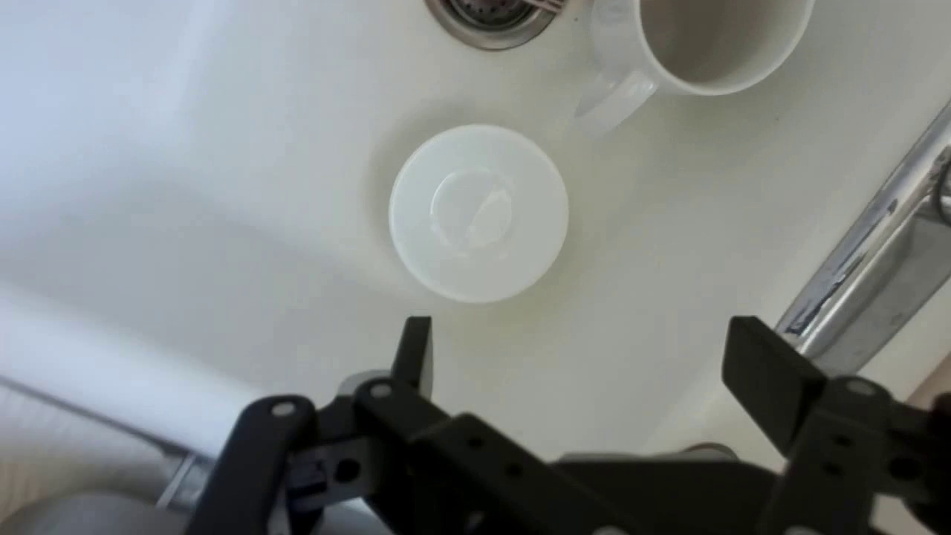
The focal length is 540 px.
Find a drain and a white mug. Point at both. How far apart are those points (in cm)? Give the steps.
Drain: at (493, 24), depth ~ 40.5 cm
White mug: at (685, 47), depth ~ 41.6 cm
Difference across the image ~ 14.7 cm
Depth difference = 41.6 - 40.5 = 1.1 cm
Distance = sqrt(difference across the image**2 + depth difference**2) = sqrt(14.7**2 + 1.1**2) = 14.7 cm
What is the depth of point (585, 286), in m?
0.471
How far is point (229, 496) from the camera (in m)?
0.085
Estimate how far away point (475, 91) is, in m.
0.419
